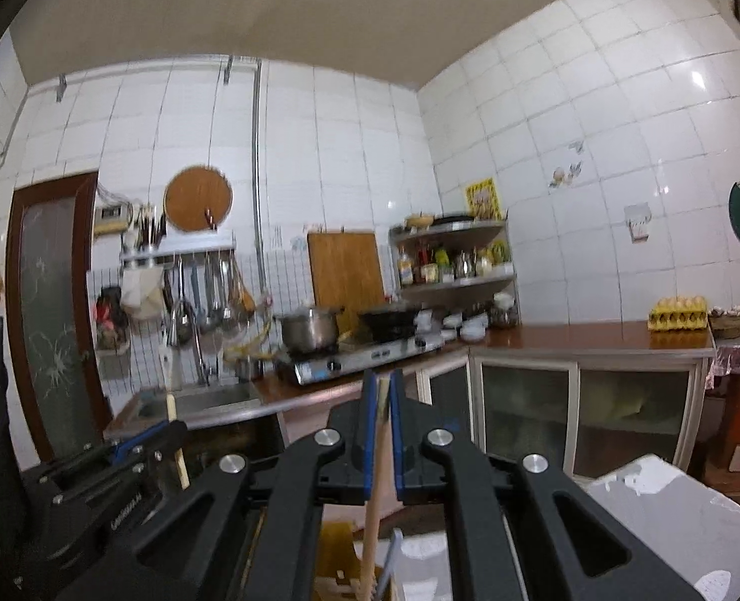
depth to the point at column 503, row 196:
1.74 metres
nearer to lens (the point at column 225, row 472 / the point at column 346, row 151):
the point at column 225, row 472
the point at column 154, row 171 to the point at column 310, row 337 straight line:
1.20 metres
distance from camera to the point at column 154, row 171:
1.20 metres
depth reading for the point at column 489, row 352:
1.30 metres
sensor-to-point at column 180, row 94 distance:
1.25 metres
camera-to-point at column 310, row 337 distance:
1.22 metres
